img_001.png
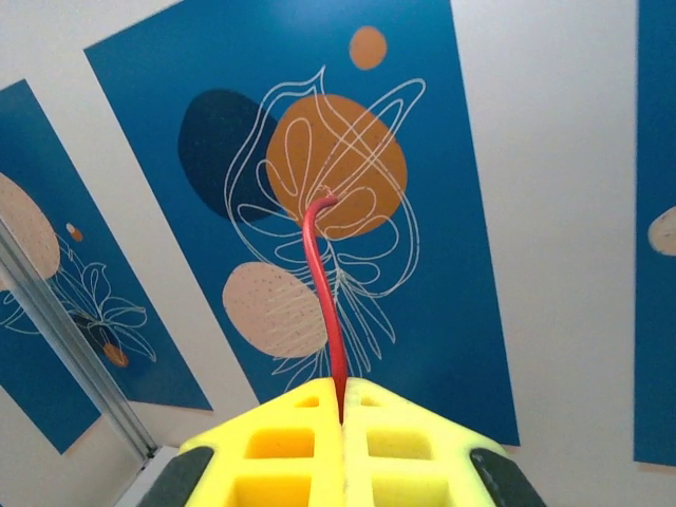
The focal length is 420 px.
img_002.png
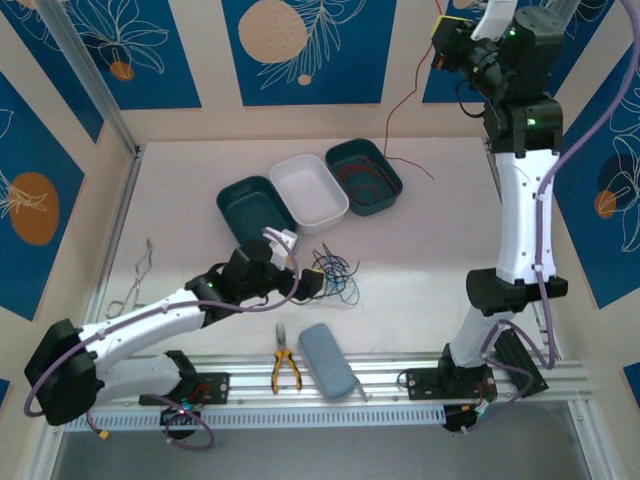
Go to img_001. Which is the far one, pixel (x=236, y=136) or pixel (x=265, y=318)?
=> pixel (x=265, y=318)
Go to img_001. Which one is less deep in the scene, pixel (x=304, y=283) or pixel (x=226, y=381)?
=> pixel (x=304, y=283)
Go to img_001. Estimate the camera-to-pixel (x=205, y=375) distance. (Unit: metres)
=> 0.737 meters
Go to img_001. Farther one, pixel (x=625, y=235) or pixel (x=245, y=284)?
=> pixel (x=245, y=284)
